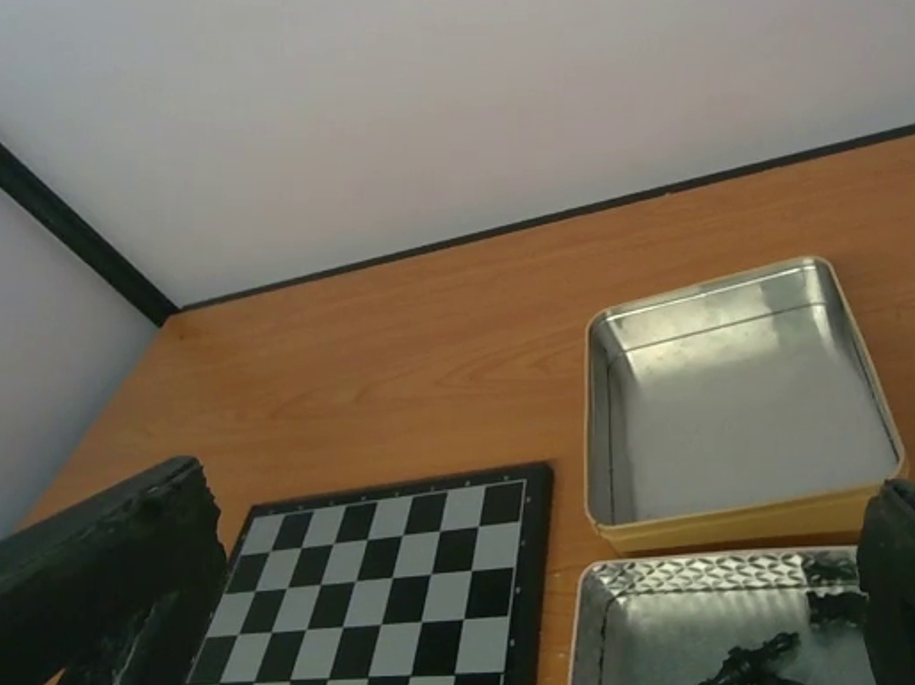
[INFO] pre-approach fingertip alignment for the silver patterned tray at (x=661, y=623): Right by 0.069 metres / down by 0.302 metres.
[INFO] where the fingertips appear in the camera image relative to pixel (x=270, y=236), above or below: Below.
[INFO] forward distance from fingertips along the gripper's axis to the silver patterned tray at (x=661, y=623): 0.190 metres.
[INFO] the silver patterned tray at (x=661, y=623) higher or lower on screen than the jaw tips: Lower.
